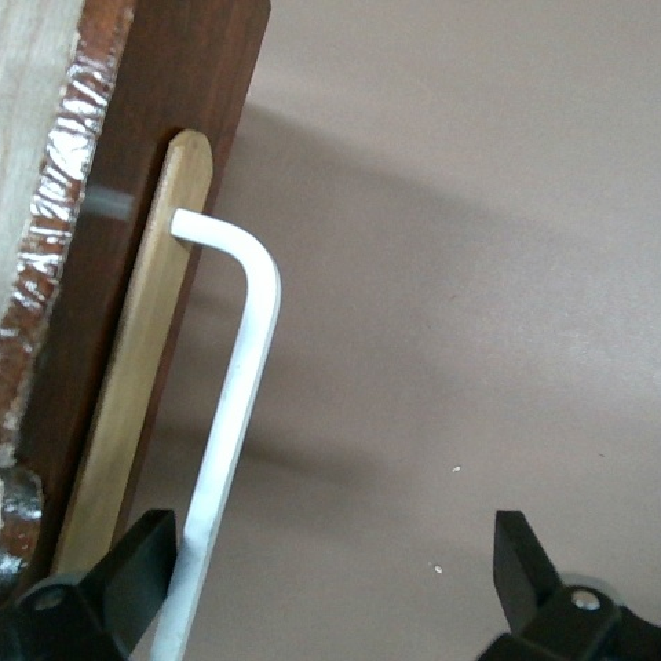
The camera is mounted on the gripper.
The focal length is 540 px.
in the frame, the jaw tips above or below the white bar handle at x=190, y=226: below
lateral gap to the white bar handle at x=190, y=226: left: 3.6 centimetres
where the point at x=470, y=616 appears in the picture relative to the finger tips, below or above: below
